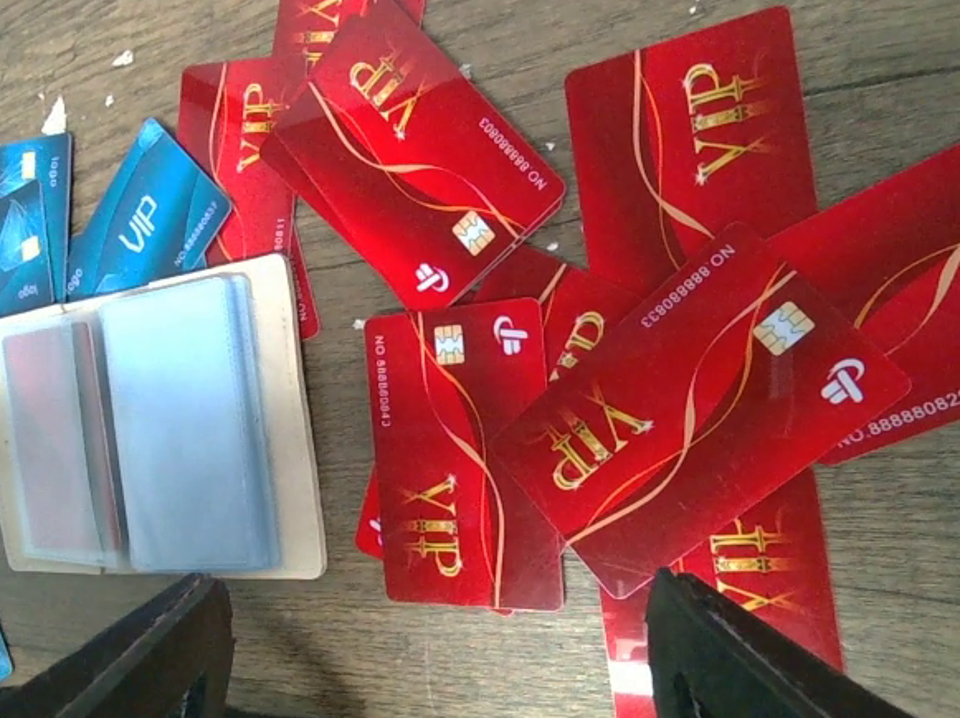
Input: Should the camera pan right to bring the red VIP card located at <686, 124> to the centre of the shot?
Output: yes
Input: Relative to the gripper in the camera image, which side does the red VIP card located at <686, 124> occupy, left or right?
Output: right
